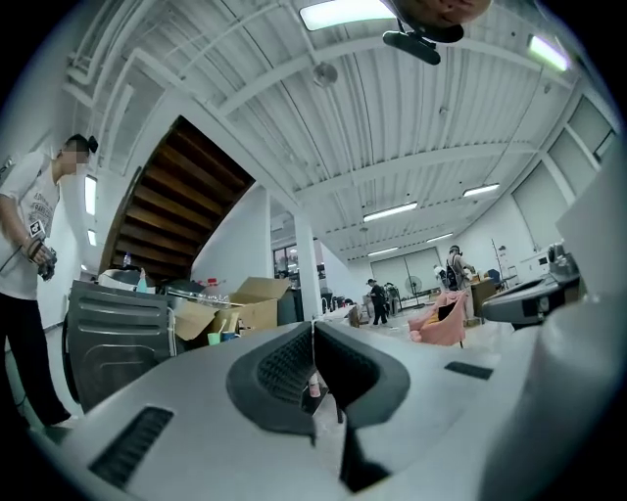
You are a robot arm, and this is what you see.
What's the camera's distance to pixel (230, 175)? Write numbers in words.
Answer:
one hundred sixty-six centimetres
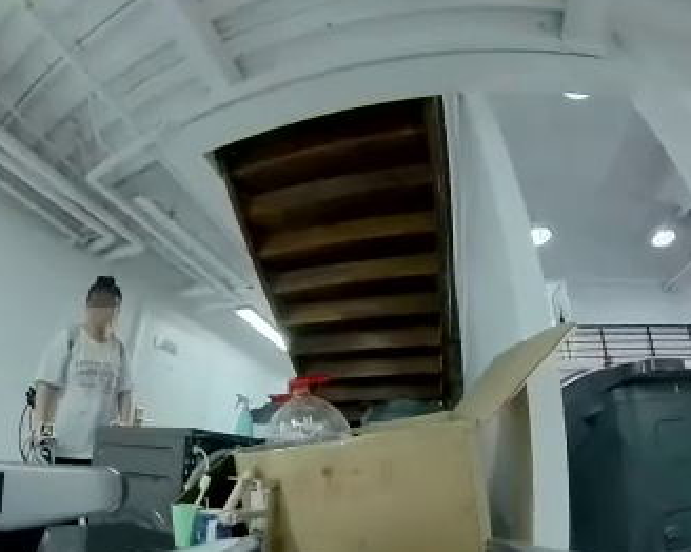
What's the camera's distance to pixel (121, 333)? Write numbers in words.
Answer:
two hundred thirty-four centimetres
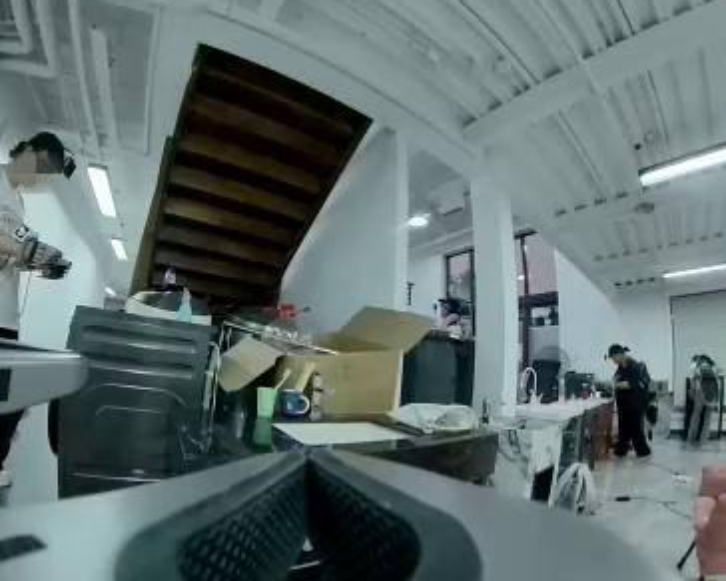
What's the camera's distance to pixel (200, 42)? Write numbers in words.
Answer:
one hundred twenty-four centimetres
